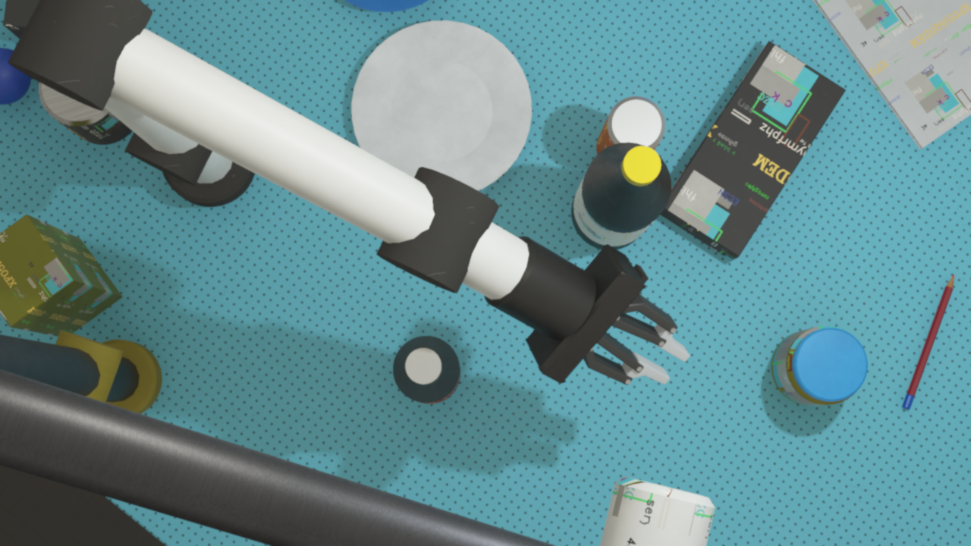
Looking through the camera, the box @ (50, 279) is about 137cm away.
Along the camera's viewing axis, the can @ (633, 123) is 145cm out.
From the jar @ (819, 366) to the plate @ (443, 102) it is 45cm.
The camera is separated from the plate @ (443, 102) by 158cm.
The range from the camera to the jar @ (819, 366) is 146cm.
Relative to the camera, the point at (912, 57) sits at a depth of 158cm.
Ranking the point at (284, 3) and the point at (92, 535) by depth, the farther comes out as the point at (92, 535).
